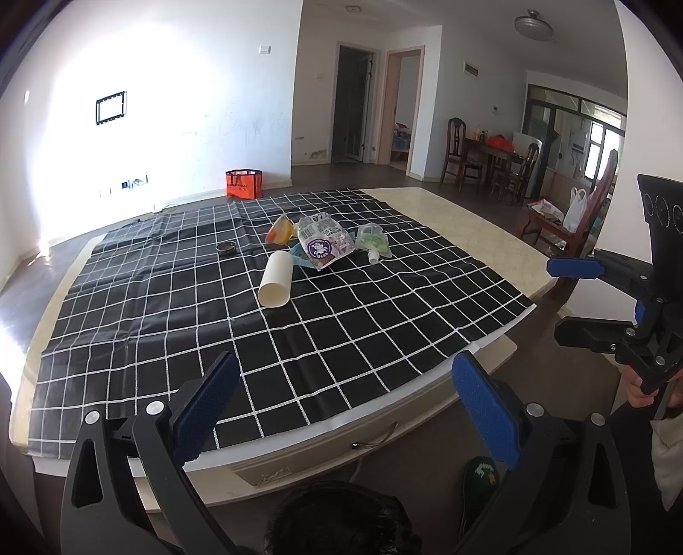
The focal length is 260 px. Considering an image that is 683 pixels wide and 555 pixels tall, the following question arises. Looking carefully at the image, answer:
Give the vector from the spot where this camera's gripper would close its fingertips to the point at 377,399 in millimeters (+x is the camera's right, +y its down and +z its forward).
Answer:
(35, 93, 134)

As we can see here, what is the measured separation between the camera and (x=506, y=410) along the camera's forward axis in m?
0.065

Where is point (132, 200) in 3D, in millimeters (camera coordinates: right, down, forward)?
(-1980, -764, 1752)

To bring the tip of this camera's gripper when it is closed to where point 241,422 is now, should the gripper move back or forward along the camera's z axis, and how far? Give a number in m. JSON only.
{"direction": "forward", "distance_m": 0.093}

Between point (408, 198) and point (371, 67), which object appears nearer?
point (408, 198)

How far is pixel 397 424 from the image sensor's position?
468 millimetres

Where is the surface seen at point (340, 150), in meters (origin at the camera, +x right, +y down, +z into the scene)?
(-0.085, -2.277, 4.122)

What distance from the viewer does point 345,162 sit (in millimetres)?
3935

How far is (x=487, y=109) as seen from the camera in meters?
3.031

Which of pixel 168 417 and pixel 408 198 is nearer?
pixel 168 417

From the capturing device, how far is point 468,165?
3029 millimetres

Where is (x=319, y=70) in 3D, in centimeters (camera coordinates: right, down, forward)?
(-35.8, -293.3, 274.5)

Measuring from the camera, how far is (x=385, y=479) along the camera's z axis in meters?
0.519

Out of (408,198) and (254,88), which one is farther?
(254,88)

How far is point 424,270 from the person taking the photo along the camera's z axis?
494 mm

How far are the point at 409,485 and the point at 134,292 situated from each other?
74.6cm

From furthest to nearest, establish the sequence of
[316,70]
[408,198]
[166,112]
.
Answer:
[316,70] > [166,112] > [408,198]

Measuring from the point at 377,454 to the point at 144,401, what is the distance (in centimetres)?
57.6

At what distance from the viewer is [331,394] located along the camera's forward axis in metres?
0.265

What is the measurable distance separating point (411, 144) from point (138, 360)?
377.6cm

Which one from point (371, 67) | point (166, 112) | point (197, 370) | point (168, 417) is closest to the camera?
point (168, 417)

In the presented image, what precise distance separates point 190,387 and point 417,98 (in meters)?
3.852

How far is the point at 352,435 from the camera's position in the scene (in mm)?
398

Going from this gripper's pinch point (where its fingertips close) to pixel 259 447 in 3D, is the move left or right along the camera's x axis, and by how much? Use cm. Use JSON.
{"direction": "left", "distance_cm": 8.3}

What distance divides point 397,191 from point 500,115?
13.638 feet

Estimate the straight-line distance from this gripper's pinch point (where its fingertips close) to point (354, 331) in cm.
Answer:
21.9

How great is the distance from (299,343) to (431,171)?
351.7cm
